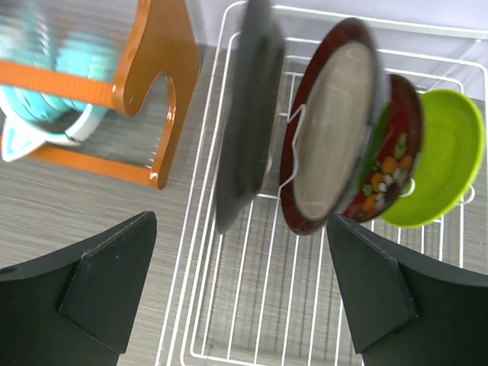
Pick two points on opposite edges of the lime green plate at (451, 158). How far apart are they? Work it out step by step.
Actual size ~ 13.7 cm
Edges: (419, 226), (463, 94)
Apparent size = sqrt((463 - 419)**2 + (226 - 94)**2) = 139 px
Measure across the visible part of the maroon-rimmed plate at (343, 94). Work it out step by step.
Actual size ~ 18.3 cm
Edges: (306, 234), (364, 24)
Apparent size = sqrt((364 - 306)**2 + (234 - 24)**2) = 218 px
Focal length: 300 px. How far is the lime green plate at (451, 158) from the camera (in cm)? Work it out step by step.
Distance = focal length * actual size / apparent size = 300 * 13.7 / 139 = 29.6 cm
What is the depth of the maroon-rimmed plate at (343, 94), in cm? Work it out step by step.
Distance = focal length * actual size / apparent size = 300 * 18.3 / 218 = 25.2 cm
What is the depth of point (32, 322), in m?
0.06
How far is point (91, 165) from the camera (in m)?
0.37
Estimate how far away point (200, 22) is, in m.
0.40
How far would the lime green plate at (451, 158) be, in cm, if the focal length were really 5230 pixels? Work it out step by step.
Distance = focal length * actual size / apparent size = 5230 * 13.7 / 139 = 515.5 cm
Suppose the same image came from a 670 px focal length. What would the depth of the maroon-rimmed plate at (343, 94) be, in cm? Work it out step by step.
Distance = focal length * actual size / apparent size = 670 * 18.3 / 218 = 56.2 cm
